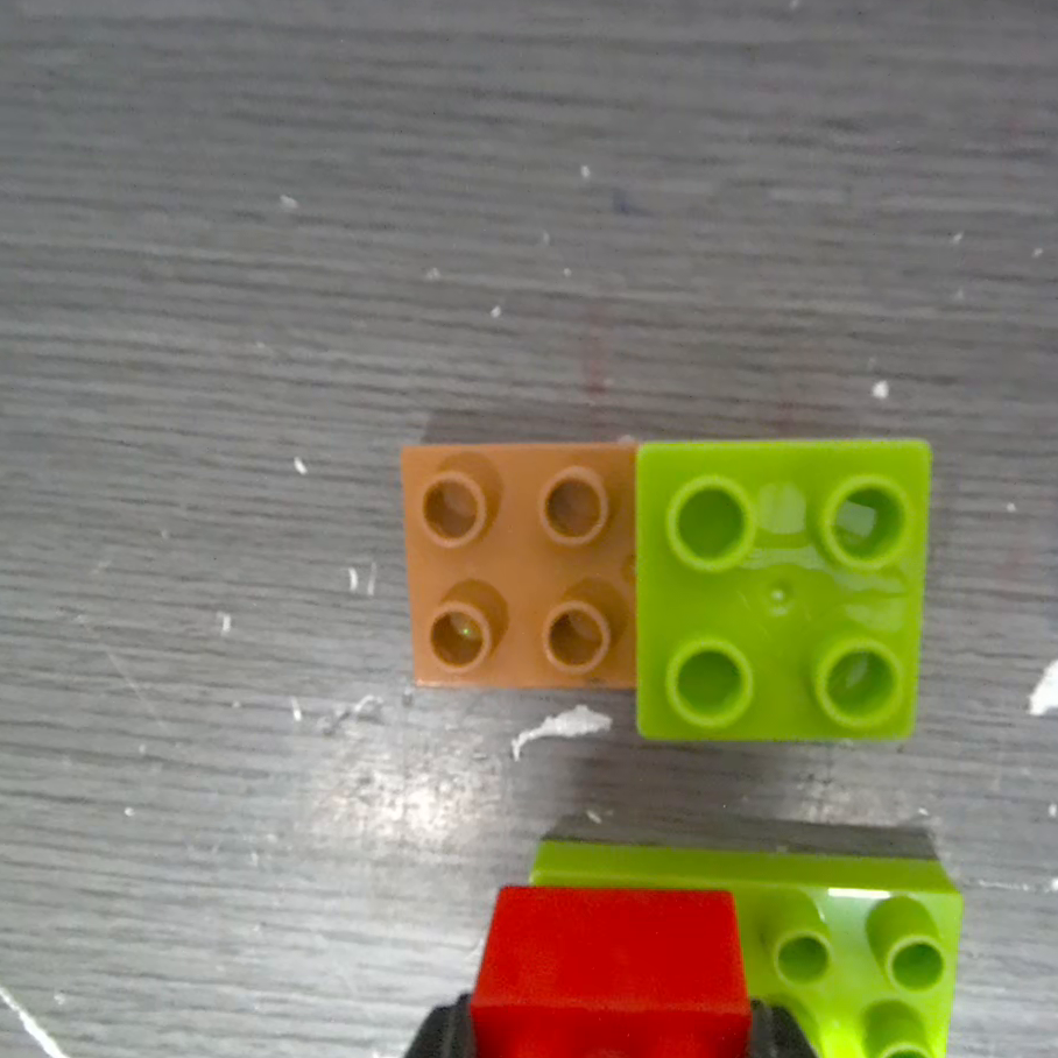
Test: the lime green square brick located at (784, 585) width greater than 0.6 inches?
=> yep
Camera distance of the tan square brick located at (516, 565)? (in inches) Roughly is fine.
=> 4 inches
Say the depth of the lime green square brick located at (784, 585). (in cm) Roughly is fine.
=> 8 centimeters
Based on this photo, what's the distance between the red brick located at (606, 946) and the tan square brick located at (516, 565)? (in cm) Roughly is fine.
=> 5 centimeters
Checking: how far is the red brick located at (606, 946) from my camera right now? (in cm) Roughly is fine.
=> 10 centimeters
